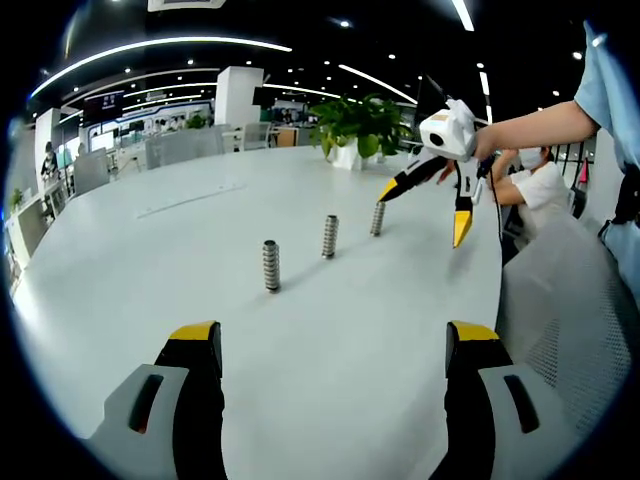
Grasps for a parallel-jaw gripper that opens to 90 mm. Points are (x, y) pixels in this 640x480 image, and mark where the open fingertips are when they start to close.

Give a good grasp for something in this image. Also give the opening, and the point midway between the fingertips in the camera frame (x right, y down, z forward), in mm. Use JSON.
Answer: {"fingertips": [[318, 238], [343, 238]], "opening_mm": 31, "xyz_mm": [2, 7, 264]}

